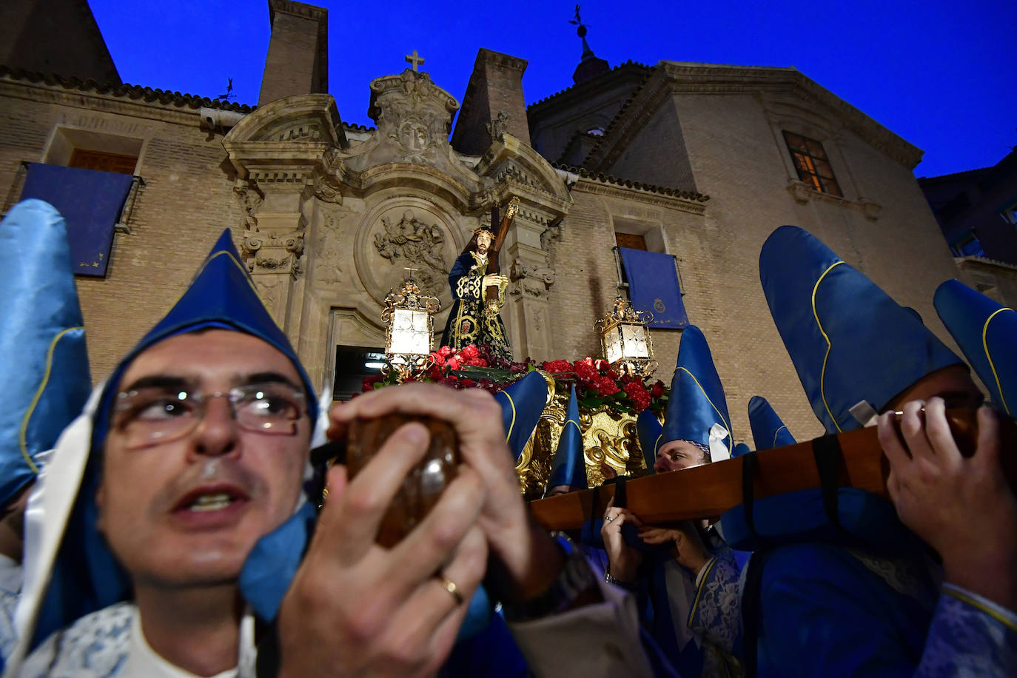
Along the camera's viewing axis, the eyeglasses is 16 inches out.
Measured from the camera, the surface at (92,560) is 16 inches away.
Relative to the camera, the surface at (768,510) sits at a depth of 18 inches.
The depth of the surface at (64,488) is 15 inches.
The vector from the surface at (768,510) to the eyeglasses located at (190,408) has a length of 18 inches.
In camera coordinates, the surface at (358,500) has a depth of 11 inches.
